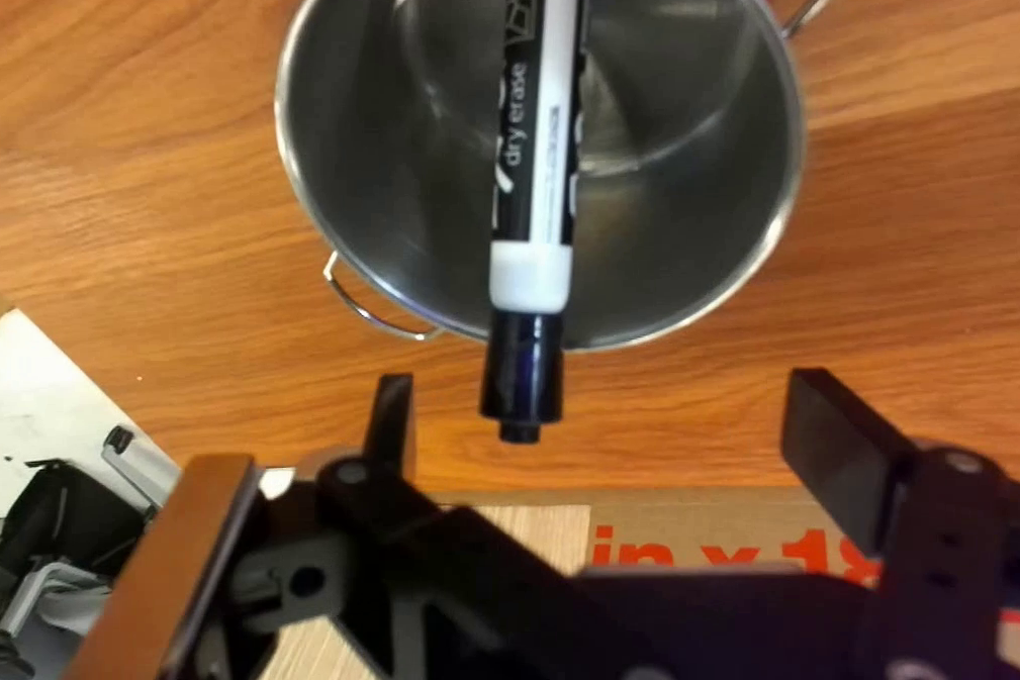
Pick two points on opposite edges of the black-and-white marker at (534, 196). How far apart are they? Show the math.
Actual size: about 1.6 cm
Edge pixels: (493, 194), (575, 199)
Size in pixels = sqrt((575 - 493)^2 + (199 - 194)^2) = 82 px
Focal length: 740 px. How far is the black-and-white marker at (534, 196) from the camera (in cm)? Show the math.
Distance from the camera = focal length * actual size / size in pixels = 740 * 1.6 / 82 = 14.4 cm
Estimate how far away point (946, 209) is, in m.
0.195
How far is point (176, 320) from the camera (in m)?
0.317
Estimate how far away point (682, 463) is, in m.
0.296
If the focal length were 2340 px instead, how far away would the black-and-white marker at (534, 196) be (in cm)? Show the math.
Distance from the camera = focal length * actual size / size in pixels = 2340 * 1.6 / 82 = 45.7 cm
